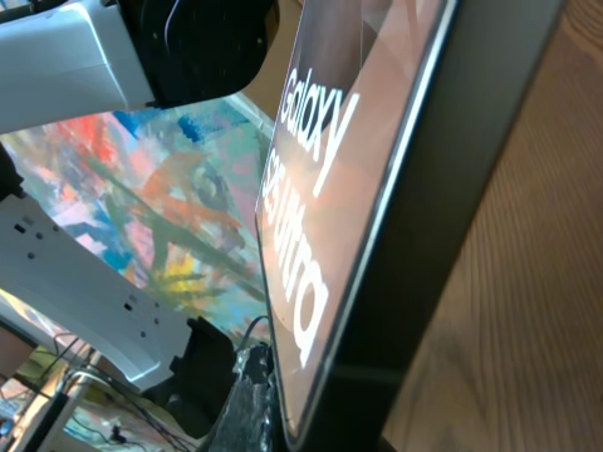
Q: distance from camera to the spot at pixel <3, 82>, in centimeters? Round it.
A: 20
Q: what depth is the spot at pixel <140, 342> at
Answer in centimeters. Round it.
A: 34
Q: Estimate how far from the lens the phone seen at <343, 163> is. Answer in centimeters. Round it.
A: 4
